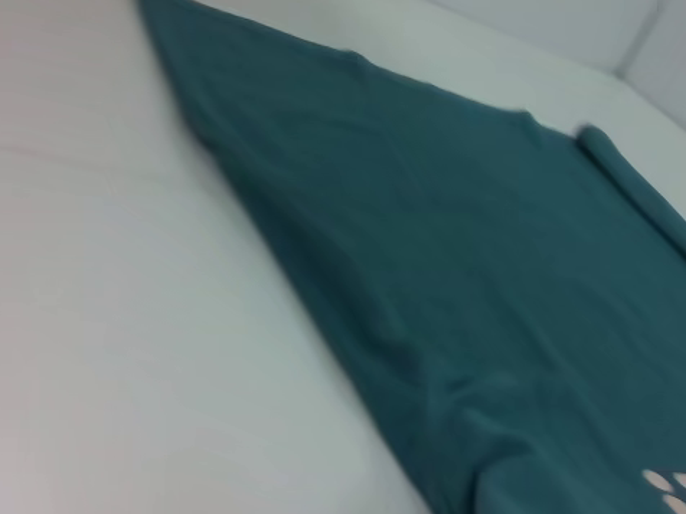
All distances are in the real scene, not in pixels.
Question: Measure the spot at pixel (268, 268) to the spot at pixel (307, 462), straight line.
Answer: about 0.122 metres

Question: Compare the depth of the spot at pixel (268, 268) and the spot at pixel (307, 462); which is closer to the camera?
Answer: the spot at pixel (307, 462)

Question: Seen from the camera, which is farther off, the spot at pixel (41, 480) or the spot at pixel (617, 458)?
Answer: the spot at pixel (617, 458)

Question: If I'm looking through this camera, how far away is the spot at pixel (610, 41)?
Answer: about 1.249 metres

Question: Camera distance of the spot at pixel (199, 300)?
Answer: about 0.363 metres

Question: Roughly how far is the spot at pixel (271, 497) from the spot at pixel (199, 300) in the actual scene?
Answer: about 0.103 metres

